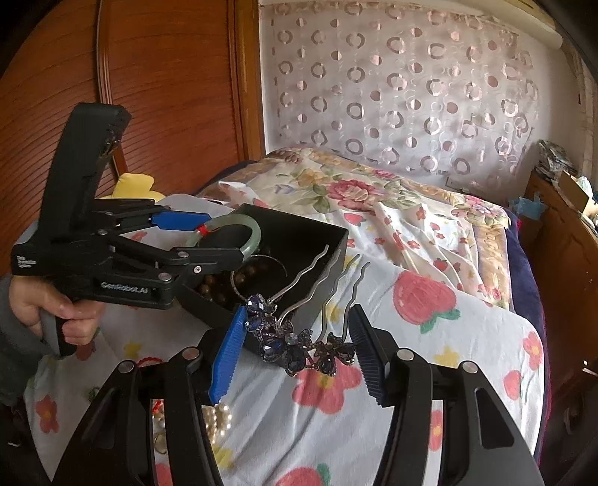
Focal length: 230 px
What depth does the camera see the spot at (233,327) at?
Answer: Around 9.4 cm.
What depth does the camera see the spot at (279,248) at?
Answer: Around 25.7 cm.
What depth does the camera see the spot at (286,350) at?
Answer: Around 10.9 cm.
What depth does the camera see the spot at (484,172) at?
Answer: Around 131.1 cm.
